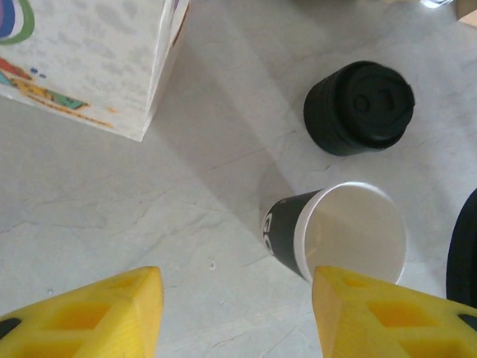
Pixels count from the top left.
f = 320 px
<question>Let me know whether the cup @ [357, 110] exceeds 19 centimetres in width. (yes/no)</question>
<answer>no</answer>
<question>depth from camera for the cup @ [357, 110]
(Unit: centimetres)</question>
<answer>29.3 centimetres</answer>
